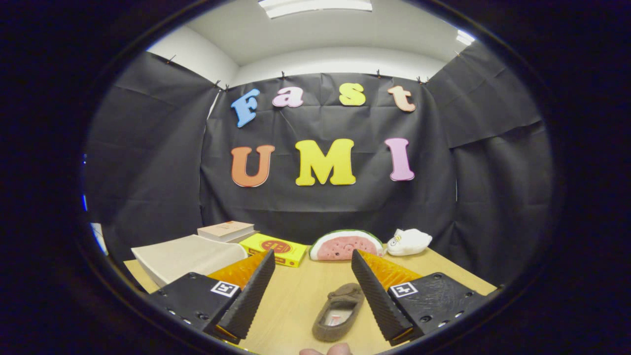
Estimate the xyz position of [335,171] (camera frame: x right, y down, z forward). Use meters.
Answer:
(0.091, -0.054, 0.942)

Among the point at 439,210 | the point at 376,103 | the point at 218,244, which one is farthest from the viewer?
the point at 376,103

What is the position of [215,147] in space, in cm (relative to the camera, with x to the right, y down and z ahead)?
(-79.4, -28.4, 99.2)

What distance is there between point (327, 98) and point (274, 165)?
64.9 centimetres

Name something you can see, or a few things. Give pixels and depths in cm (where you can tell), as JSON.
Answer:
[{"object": "small white plush toy", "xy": [408, 241], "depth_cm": 53.3}, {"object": "red emblem", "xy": [276, 249]}, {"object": "pale wooden tabletop", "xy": [296, 301]}, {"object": "closed beige book", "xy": [226, 230], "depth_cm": 60.1}]

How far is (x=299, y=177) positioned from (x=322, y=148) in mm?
244

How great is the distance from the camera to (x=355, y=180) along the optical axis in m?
0.93

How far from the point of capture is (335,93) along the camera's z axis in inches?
38.42

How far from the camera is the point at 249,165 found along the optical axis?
99.1cm

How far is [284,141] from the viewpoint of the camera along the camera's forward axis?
99.1 cm

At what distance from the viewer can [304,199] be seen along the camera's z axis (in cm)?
93.4

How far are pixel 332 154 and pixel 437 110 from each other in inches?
37.46

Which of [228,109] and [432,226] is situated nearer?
[432,226]

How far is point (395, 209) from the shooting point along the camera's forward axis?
88.4cm

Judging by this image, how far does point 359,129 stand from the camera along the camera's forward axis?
3.126 ft

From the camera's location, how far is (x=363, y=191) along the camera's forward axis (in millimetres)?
909

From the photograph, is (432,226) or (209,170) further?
(209,170)

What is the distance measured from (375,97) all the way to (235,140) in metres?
1.09
